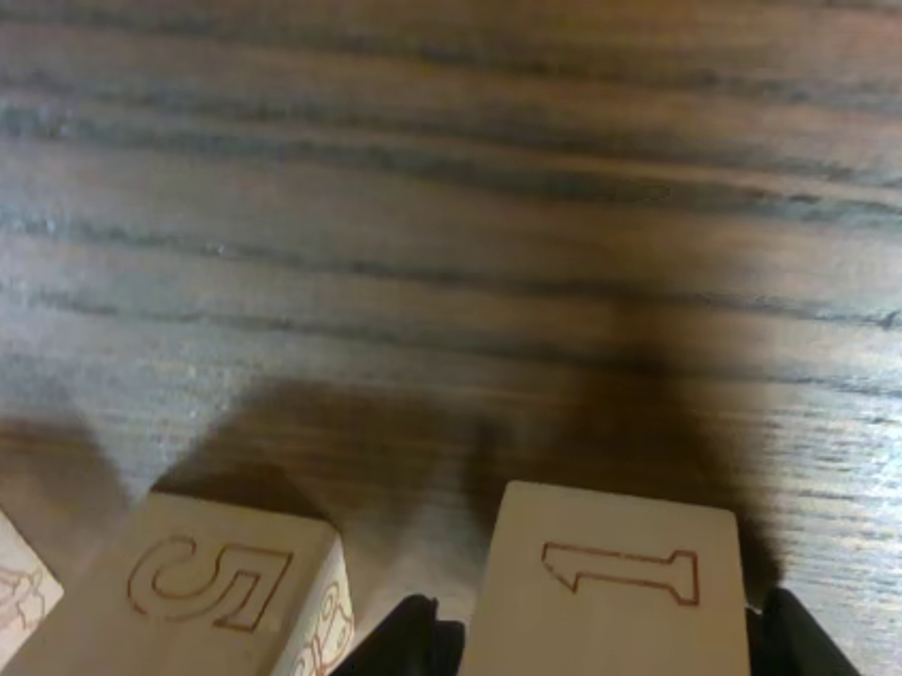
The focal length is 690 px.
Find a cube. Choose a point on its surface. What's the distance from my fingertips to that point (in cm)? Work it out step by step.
Where the fingertips would meet: pixel (551, 636), depth ≈ 9.5 cm
Cube: pixel (604, 670), depth ≈ 6.9 cm
Ahead = object depth - fingertip depth = 6.9 - 9.5 = -2.6 cm
Right of the fingertips ≈ 0.5 cm
Down from the fingertips ≈ -0.6 cm
Distance = √(ahead² + right² + down²) = √((-2.6)² + 0.5² + (-0.6)²) = 2.7 cm
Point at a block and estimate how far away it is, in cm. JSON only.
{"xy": [182, 649], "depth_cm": 8.3}
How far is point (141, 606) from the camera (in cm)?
8.6
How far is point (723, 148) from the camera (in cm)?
6.2
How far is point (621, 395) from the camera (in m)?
0.080
